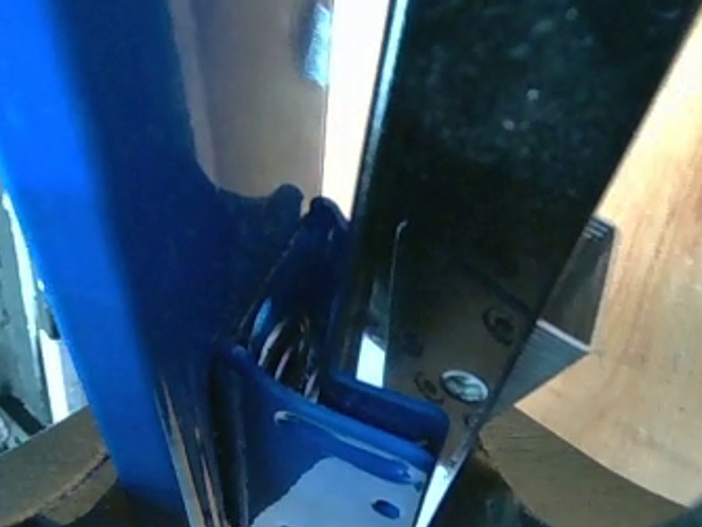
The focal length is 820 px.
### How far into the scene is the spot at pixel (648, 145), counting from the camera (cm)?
12

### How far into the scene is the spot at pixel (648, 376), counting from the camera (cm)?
14

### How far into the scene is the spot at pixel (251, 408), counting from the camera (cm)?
8

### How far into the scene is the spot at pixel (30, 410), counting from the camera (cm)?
37

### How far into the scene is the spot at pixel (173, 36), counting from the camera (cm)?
5

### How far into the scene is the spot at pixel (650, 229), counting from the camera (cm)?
13

